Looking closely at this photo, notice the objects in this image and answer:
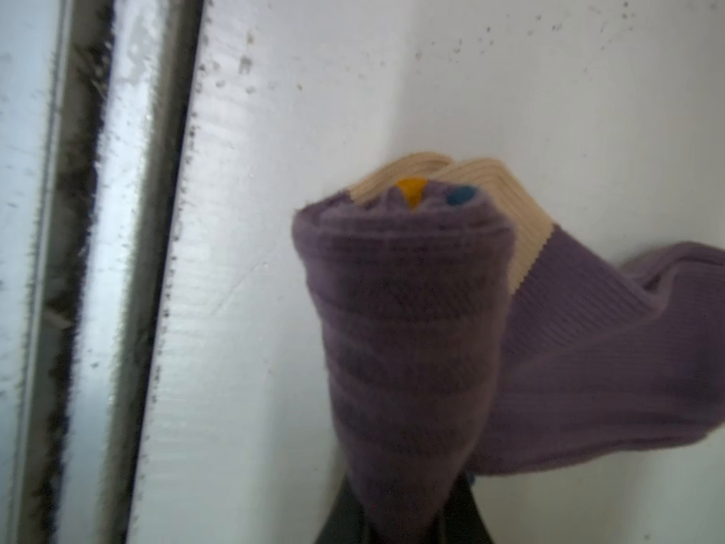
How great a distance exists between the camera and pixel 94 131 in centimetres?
8.0

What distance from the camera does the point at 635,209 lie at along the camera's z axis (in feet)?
0.345

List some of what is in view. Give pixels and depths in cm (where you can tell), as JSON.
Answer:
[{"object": "tube", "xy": [402, 329]}, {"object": "aluminium rail", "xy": [96, 236], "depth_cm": 8.3}]

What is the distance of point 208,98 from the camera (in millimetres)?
81

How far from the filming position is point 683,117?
10.2cm

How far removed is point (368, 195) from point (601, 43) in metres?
0.094

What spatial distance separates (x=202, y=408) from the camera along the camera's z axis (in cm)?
9.5

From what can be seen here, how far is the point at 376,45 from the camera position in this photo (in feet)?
0.275

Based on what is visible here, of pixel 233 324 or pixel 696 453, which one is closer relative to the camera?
pixel 233 324

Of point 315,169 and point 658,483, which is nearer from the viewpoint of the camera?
point 315,169

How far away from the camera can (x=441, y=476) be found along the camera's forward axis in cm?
5.9

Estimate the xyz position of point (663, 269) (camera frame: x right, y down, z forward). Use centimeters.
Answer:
(11.3, -0.1, 10.1)

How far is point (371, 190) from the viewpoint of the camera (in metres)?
0.090

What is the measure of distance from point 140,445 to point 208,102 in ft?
0.294

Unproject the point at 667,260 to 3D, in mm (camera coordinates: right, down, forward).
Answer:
(116, -4, 102)

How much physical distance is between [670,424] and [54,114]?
21.4 centimetres
